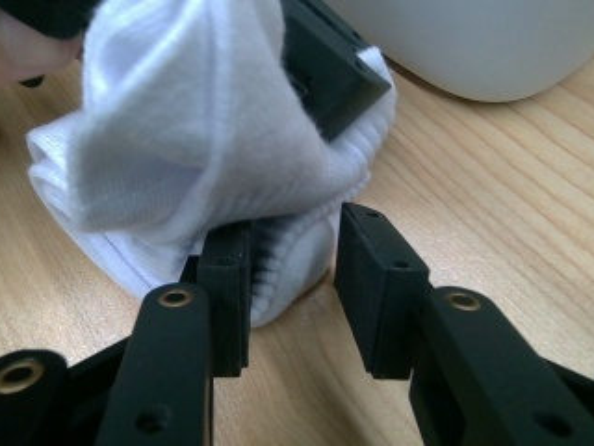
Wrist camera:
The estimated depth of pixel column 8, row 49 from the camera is 9 cm.
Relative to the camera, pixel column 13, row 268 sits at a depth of 12 cm.
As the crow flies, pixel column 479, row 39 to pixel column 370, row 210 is 7 cm.
